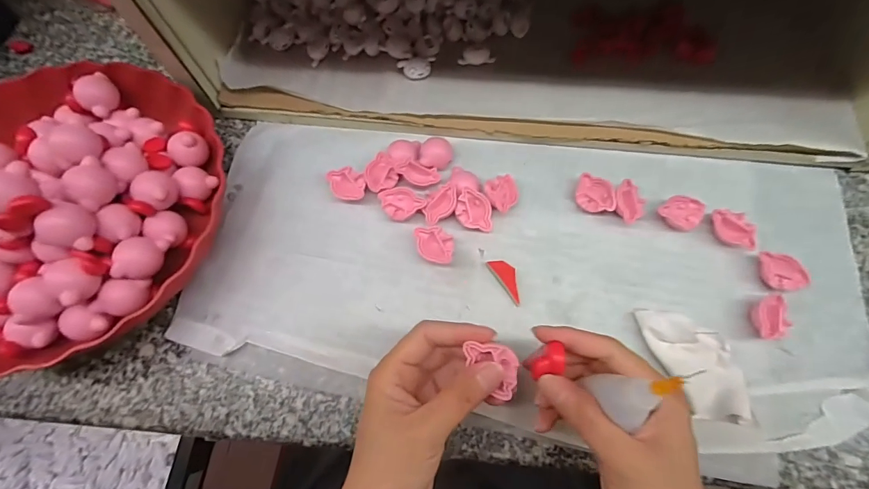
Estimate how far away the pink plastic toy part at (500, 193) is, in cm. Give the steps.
Edges: (487, 180), (506, 211)
True size ≈ 3.0 cm
Size in the image = √((506 - 487)² + (211 - 180)²) = 36 px
Focal length ≈ 390 px
Depth = focal length × true size / size in the image = 390 × 3.0 / 36 = 32.5 cm
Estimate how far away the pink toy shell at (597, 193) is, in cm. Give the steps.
Edges: (574, 193), (615, 193)
True size ≈ 3.3 cm
Size in the image = 615 - 574 = 41 px
Depth = focal length × true size / size in the image = 390 × 3.3 / 41 = 31.4 cm
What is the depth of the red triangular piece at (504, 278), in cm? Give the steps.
Edges: (487, 261), (519, 304)
True size ≈ 4.1 cm
Size in the image = √((519 - 487)² + (304 - 261)²) = 54 px
Depth = focal length × true size / size in the image = 390 × 4.1 / 54 = 29.6 cm
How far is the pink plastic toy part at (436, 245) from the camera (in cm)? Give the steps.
Edges: (415, 244), (454, 244)
True size ≈ 3.0 cm
Size in the image = 454 - 415 = 39 px
Depth = focal length × true size / size in the image = 390 × 3.0 / 39 = 30.0 cm
